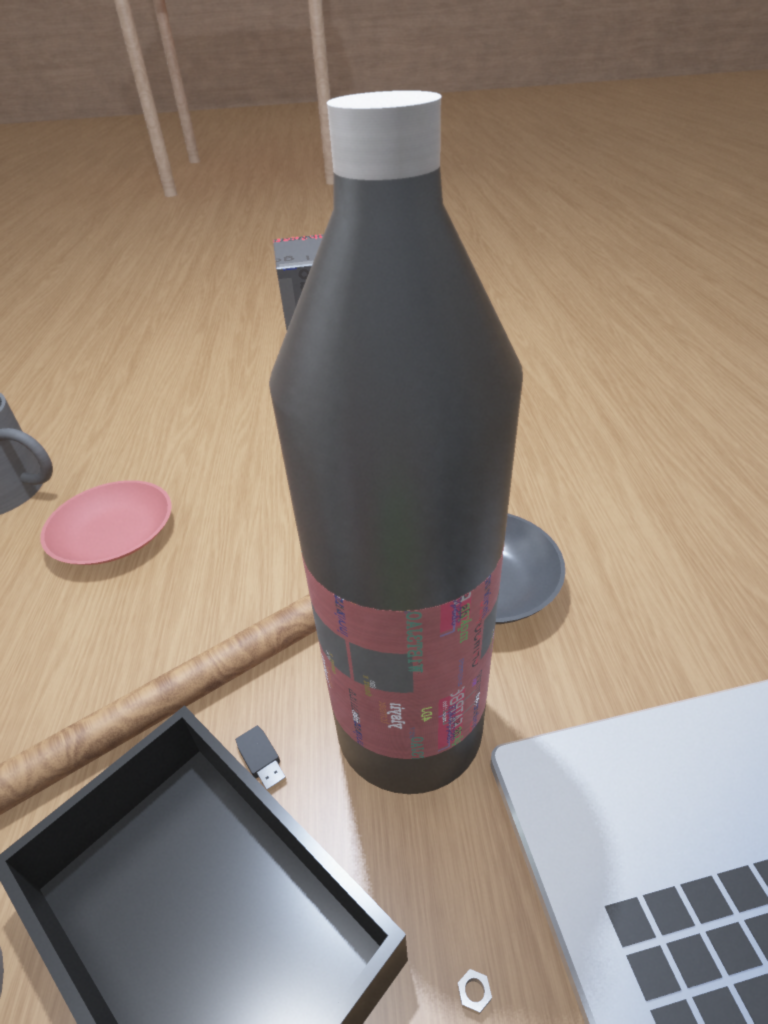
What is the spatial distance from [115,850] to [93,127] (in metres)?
2.79

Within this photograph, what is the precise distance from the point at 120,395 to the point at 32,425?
3.77 inches

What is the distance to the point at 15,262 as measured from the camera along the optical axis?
1080mm

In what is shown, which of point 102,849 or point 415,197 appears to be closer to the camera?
point 415,197

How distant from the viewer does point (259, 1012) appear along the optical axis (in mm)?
258

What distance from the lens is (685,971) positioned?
253 millimetres

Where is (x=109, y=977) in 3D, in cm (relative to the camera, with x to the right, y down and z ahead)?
(-12.4, 21.0, 27.0)

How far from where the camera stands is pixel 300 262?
405 mm

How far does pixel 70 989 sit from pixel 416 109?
12.97 inches

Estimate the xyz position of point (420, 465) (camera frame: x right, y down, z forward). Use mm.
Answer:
(11, -14, 183)

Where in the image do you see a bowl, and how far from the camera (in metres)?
(106,522), 0.510 metres

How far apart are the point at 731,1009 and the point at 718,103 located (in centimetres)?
257.3

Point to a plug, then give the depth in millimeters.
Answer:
[261,757], 340 millimeters

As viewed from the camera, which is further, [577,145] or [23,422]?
[577,145]

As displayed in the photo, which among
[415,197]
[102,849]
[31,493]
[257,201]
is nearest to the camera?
[415,197]

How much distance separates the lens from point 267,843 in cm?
31.0

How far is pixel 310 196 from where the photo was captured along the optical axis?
1.34 metres

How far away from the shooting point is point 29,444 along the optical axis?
0.50 metres

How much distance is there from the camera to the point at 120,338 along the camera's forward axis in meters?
0.81
